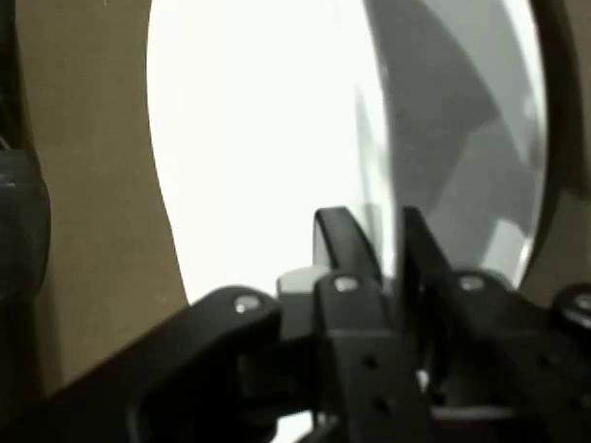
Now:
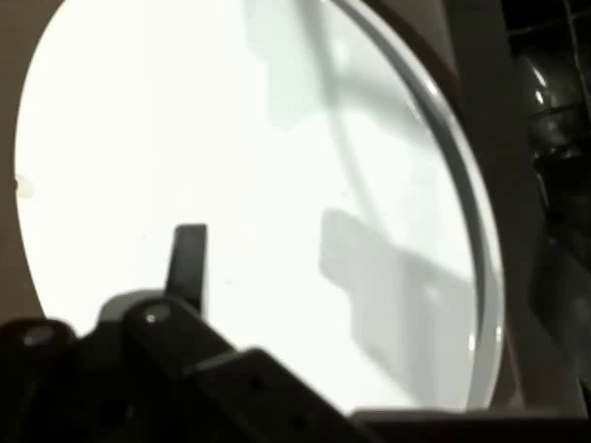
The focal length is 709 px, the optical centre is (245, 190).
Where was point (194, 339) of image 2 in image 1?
on the gripper
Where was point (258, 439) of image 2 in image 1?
on the gripper
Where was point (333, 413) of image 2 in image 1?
on the gripper
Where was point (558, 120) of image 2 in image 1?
out of view
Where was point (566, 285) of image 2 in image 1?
on the gripper
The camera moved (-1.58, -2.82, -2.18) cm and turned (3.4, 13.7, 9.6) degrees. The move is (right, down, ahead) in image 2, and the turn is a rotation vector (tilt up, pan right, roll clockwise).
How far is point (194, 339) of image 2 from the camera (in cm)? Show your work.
Same point in image 1: it moves with the camera, so can't triangulate
Estimated depth ≈ 11.2 cm
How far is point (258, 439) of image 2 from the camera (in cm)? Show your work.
Same point in image 1: it moves with the camera, so can't triangulate
Estimated depth ≈ 8.3 cm
